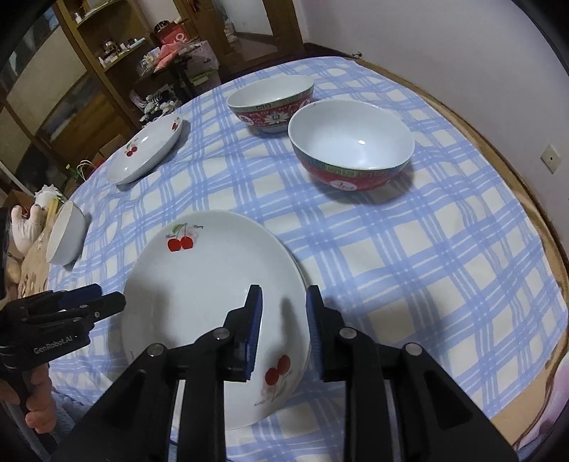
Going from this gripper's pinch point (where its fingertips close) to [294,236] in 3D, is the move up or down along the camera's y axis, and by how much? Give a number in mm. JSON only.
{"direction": "up", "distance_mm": 36}

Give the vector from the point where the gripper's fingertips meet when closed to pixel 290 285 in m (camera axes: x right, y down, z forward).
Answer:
(0.003, -0.002, 0.020)

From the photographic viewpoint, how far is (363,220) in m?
0.18

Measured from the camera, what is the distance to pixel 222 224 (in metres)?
0.18

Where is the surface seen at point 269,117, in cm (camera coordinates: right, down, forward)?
(-1.7, -13.1, 21.9)

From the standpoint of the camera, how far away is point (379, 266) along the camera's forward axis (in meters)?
0.15

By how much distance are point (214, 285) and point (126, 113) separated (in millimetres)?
1458

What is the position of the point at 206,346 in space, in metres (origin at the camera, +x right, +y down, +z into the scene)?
(-0.028, 0.040, 0.068)

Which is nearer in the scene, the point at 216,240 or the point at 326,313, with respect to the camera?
the point at 326,313

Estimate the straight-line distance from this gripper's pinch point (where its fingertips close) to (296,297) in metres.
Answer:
0.02

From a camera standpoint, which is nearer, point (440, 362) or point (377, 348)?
point (377, 348)

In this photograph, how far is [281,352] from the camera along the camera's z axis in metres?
0.14

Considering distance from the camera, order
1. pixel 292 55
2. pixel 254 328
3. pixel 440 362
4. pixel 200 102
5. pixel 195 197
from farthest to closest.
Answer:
pixel 292 55 > pixel 200 102 > pixel 195 197 > pixel 440 362 > pixel 254 328

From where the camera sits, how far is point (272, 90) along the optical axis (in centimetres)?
26.7

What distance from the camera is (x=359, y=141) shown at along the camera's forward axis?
0.677ft

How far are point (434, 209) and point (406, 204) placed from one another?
29mm

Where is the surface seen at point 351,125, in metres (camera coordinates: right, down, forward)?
(0.071, -0.115, 0.201)

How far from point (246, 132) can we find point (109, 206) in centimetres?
26.7

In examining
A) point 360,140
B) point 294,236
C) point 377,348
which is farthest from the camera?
point 360,140

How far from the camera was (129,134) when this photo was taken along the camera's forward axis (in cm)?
108.1

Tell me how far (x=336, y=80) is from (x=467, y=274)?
1.154 feet

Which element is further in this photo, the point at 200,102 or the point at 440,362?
the point at 200,102

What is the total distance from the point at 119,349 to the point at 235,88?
1.580 feet

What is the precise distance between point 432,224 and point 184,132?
0.40 metres

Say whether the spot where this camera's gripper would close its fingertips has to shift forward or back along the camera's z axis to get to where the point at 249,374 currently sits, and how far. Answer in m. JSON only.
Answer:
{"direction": "back", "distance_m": 0.063}

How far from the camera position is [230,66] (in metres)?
1.48

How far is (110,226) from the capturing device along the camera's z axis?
26.7 cm
